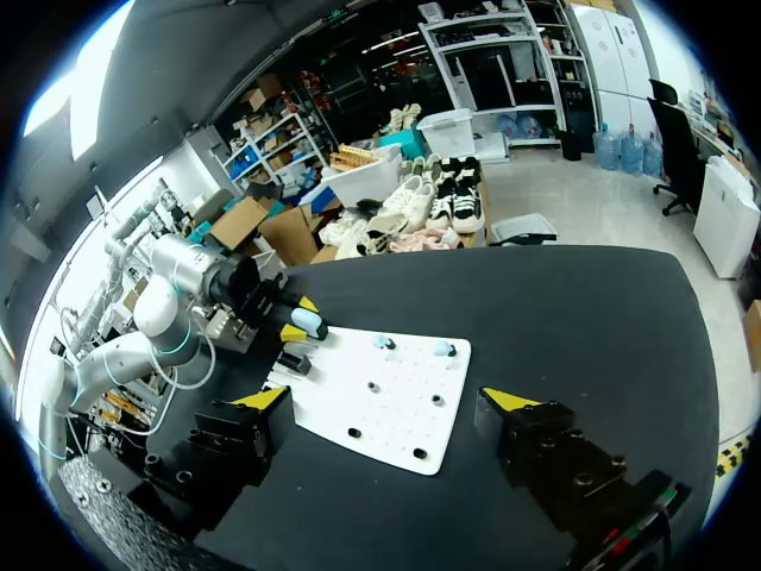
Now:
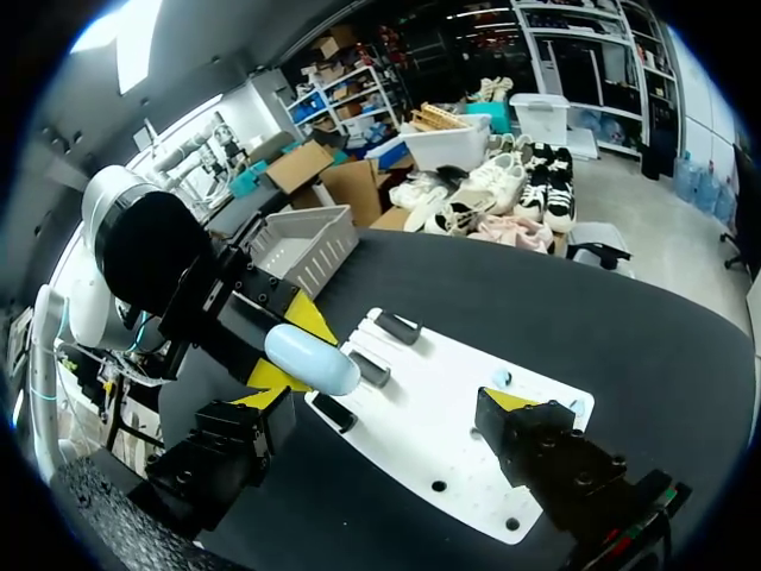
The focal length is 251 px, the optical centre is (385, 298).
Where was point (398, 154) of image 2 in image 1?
[328, 196]
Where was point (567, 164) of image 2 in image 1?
[474, 171]
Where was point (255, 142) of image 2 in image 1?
[197, 202]
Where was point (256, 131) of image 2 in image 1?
[197, 191]
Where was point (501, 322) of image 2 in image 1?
[388, 309]
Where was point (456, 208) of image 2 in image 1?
[371, 235]
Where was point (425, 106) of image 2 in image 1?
[342, 147]
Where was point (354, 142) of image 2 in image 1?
[289, 190]
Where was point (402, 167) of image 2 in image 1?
[333, 208]
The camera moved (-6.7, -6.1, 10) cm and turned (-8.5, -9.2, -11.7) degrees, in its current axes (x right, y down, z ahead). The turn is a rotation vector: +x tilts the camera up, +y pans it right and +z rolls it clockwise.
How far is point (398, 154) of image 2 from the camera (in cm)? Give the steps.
Same point in image 1: (328, 196)
Lens distortion: too large to triangulate
Depth ~ 198.5 cm
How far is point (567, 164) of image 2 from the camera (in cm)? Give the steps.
Same point in image 1: (474, 171)
Lens distortion: too large to triangulate
Depth ~ 69.5 cm
